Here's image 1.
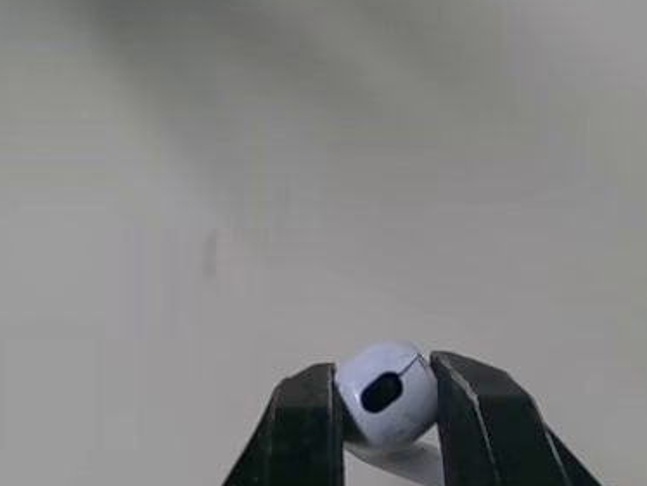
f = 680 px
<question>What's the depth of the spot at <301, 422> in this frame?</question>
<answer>It's 7.7 cm away.</answer>
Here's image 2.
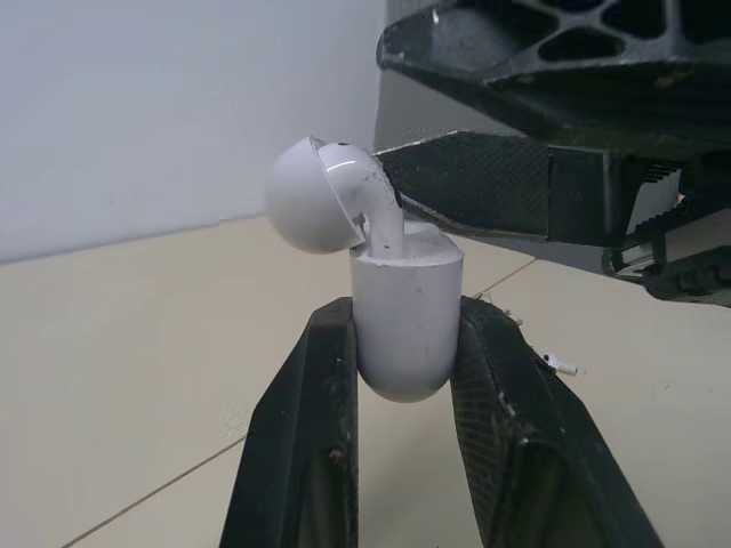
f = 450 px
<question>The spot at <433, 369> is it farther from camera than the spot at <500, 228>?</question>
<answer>No.</answer>
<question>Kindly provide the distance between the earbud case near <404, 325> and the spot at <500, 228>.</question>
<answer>3.9 cm or so.</answer>
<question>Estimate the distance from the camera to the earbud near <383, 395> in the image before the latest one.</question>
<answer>It's roughly 8.9 cm from the lens.</answer>
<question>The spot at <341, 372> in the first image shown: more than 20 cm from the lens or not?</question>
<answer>No.</answer>
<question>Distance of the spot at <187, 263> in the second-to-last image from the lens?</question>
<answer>Estimated at 20.6 cm.</answer>
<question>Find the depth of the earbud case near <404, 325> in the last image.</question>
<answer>I'd estimate 7.6 cm.</answer>
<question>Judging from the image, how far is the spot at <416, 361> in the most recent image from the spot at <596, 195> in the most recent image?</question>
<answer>Close to 6.0 cm.</answer>
